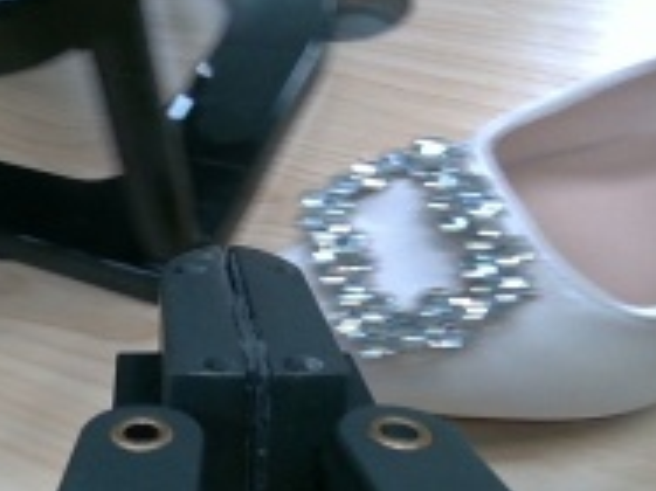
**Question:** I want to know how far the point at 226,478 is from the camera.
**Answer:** 7.6 centimetres.

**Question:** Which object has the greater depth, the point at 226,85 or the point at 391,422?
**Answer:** The point at 226,85.

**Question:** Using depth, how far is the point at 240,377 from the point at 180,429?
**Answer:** 0.9 centimetres.

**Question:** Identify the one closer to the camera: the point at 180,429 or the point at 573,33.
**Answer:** The point at 180,429.

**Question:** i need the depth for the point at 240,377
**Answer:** 7.6 centimetres.

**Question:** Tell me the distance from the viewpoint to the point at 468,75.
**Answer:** 27.7 centimetres.

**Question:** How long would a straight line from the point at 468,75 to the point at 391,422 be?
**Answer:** 21.8 centimetres.

